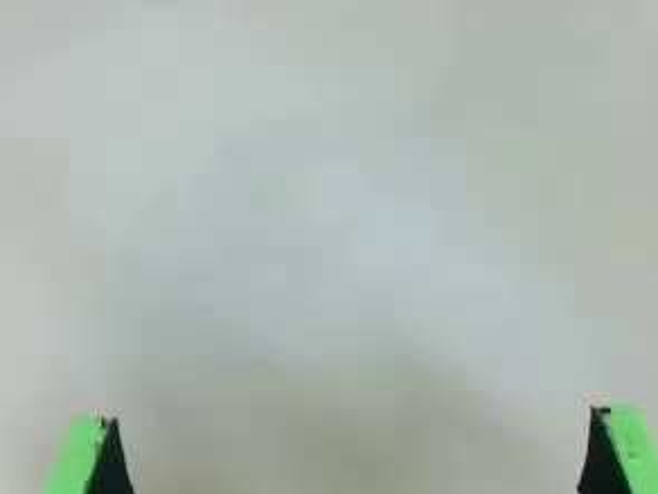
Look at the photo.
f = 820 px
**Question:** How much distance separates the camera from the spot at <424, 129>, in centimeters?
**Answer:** The depth is 25.9 cm.

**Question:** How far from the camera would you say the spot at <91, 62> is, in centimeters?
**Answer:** It's 24.5 cm away.

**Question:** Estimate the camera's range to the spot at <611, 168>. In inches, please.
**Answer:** 10.5 in from the camera.

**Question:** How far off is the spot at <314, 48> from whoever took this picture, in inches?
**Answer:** Somewhere near 10.0 in.

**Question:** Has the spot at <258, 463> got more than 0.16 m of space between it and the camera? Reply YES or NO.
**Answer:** YES

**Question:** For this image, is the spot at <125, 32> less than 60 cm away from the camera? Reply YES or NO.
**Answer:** YES

